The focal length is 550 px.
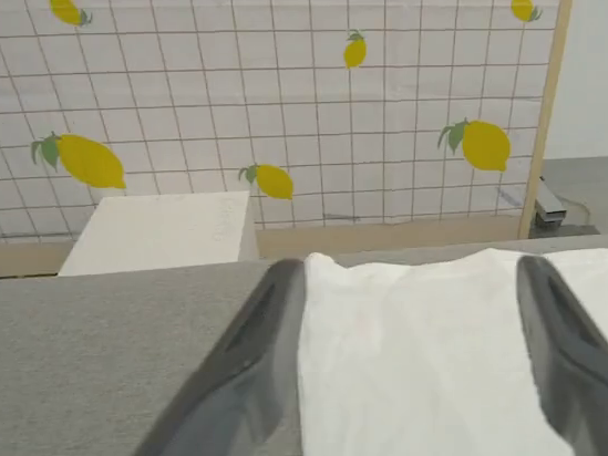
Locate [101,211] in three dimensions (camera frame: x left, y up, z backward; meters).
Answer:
(0.299, 0.024, -0.868)

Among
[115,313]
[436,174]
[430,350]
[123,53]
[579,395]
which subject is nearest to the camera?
[579,395]

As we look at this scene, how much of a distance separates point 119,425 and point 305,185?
64.2cm

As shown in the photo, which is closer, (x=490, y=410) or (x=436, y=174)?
(x=490, y=410)

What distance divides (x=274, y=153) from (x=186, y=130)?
12.8 cm

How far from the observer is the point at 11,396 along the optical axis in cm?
28.9

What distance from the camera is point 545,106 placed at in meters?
0.803

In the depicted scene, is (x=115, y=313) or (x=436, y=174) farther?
(x=436, y=174)

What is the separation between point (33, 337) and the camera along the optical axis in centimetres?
32.9

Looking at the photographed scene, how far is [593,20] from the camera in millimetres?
871

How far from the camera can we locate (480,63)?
2.517 feet

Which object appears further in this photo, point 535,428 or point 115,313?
point 115,313

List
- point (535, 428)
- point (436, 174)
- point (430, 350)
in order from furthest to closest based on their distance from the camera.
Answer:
point (436, 174) → point (430, 350) → point (535, 428)

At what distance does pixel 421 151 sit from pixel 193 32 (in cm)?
36.6

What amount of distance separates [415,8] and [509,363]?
1.944 ft

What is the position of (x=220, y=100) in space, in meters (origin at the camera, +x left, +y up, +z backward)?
(0.116, 0.182, -0.803)

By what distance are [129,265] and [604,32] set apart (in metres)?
0.849

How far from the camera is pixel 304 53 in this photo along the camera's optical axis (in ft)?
2.510

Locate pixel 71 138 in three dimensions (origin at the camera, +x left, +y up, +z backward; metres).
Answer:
(0.329, 0.128, -0.838)

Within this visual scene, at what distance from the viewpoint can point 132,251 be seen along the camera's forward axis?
773 mm

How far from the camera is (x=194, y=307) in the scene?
0.338 meters

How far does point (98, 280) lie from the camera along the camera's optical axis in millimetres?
379

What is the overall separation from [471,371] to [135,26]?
2.163 feet
